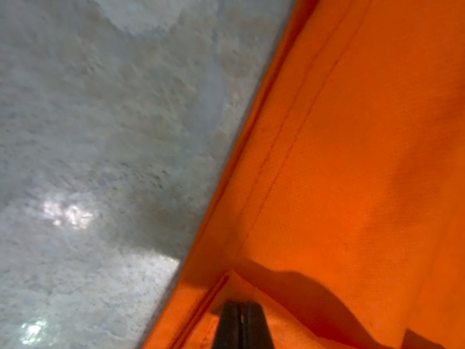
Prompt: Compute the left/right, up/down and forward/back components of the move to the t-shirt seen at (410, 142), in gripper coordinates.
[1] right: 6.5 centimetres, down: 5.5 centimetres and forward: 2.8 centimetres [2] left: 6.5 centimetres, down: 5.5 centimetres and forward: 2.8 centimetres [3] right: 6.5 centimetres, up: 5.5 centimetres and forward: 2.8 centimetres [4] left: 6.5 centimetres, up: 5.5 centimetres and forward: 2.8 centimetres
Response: 3

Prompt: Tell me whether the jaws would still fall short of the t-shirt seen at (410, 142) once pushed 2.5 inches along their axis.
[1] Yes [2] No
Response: 2

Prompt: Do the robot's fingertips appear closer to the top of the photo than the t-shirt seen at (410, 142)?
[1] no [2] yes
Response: 1

